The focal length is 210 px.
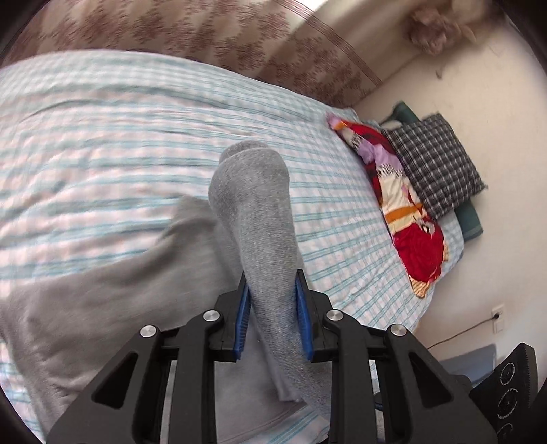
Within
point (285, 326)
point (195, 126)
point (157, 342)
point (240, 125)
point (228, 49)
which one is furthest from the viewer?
point (228, 49)

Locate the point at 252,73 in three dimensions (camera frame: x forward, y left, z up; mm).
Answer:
(697, 74, 615)

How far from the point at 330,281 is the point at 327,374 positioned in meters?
0.262

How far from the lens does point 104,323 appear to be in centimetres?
11.9

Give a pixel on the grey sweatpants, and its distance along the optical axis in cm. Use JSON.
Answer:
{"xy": [253, 219], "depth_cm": 11.7}

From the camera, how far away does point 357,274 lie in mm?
398

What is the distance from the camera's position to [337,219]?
437 mm

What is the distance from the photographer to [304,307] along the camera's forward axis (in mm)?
88

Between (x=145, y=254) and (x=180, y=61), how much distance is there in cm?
46.7

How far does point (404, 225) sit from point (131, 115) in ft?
2.359

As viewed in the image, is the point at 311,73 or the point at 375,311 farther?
the point at 311,73

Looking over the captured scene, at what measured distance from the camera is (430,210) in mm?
669

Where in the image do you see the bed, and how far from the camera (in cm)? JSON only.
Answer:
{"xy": [103, 137], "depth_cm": 20.8}

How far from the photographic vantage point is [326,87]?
37.76 inches

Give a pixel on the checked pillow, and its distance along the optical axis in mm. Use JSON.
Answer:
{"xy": [434, 167], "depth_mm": 641}

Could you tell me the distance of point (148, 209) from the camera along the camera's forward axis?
0.714ft

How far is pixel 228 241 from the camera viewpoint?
9.93 inches

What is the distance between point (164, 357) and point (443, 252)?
0.962 m

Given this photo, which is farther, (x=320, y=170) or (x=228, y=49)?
(x=228, y=49)

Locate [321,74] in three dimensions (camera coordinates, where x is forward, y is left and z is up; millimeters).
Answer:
(784, -238, 704)
